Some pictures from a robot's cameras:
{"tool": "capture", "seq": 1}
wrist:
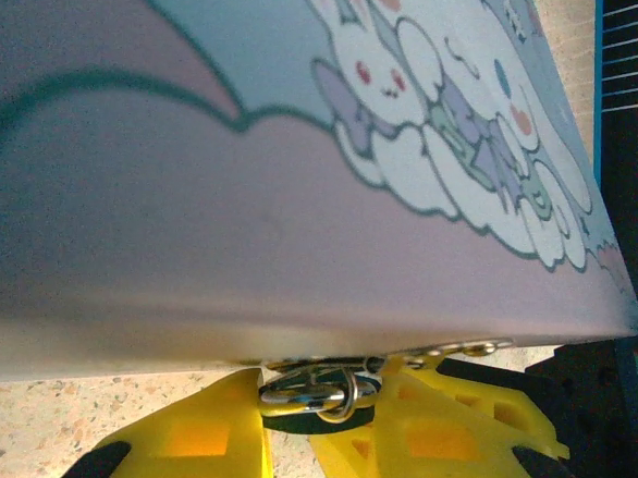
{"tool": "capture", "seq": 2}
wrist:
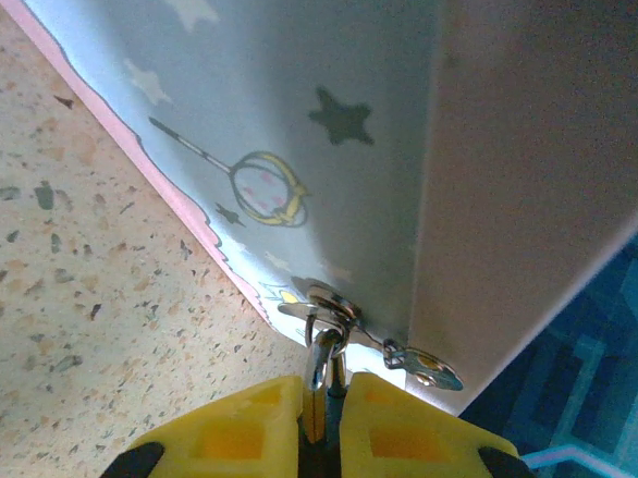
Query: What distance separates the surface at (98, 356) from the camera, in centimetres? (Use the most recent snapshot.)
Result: I'd estimate 9.5 cm.
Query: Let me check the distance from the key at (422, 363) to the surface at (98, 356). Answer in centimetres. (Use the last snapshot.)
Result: I get 7.3 cm.
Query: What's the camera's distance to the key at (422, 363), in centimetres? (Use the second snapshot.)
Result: 9.3 cm from the camera.
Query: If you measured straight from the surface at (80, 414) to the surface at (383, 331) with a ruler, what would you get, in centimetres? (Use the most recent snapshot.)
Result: 7.3 cm or so.
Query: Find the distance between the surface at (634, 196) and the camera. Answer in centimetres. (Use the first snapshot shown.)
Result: 50.9 cm, roughly.
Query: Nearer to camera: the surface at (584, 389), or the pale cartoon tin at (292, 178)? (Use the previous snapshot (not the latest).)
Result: The pale cartoon tin at (292, 178) is nearer.
